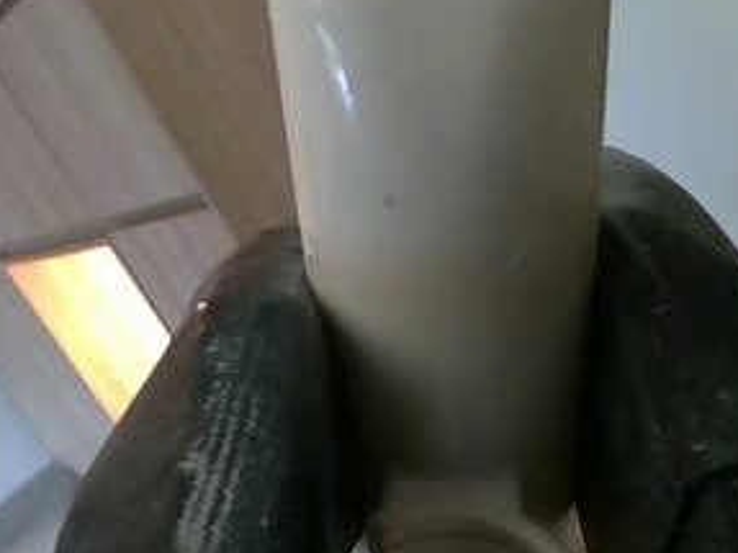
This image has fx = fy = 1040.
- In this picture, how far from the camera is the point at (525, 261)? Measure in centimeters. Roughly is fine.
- 7cm
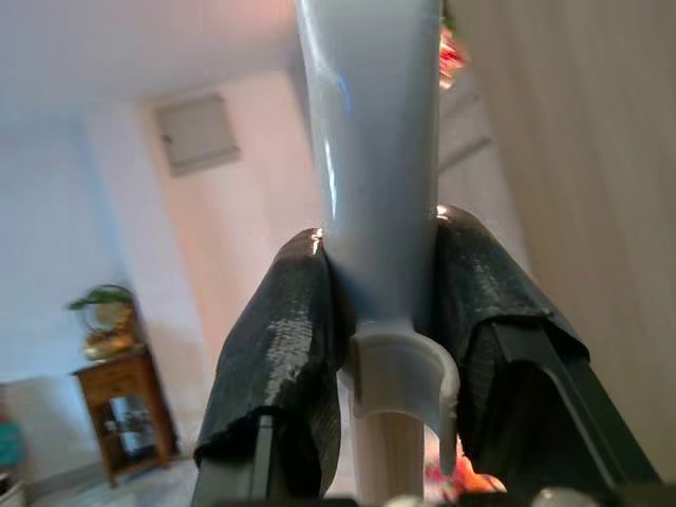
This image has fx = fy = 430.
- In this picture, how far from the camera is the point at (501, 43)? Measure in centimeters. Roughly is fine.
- 82cm
